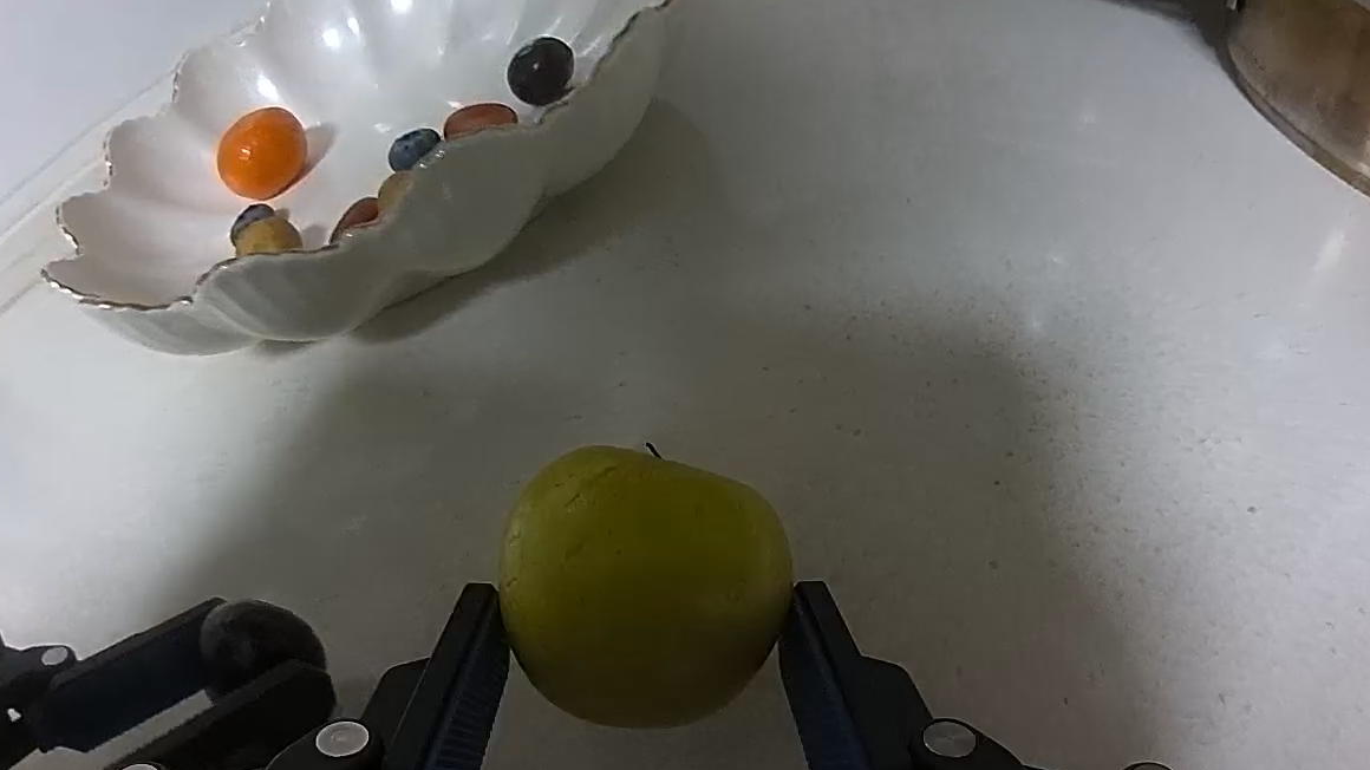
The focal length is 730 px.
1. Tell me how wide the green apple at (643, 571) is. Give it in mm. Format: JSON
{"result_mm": 44}
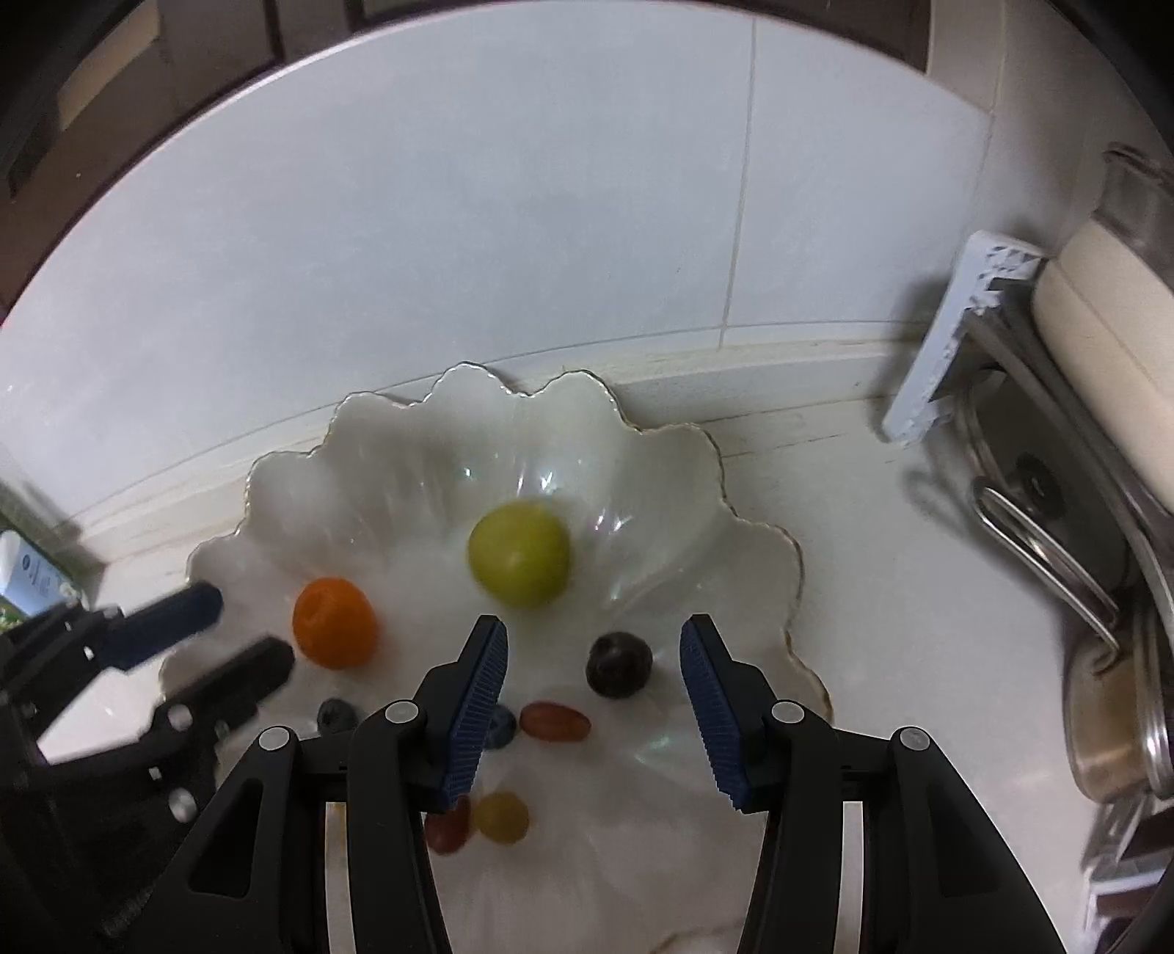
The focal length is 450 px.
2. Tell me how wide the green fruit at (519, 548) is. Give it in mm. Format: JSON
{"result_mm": 50}
